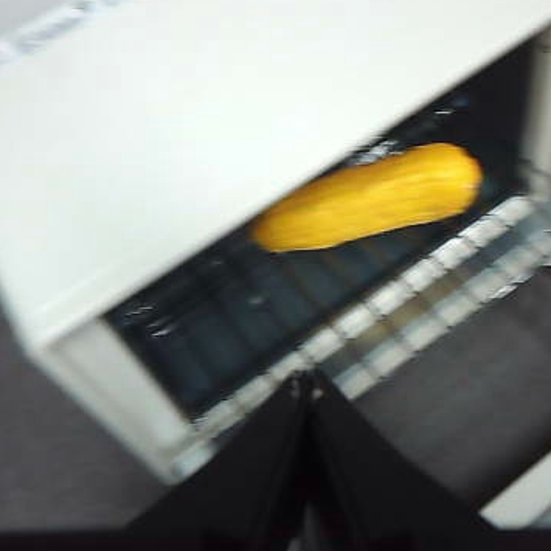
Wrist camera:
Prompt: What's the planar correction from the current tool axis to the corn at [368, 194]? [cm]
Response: Right by 3.3 cm, then down by 3.3 cm.

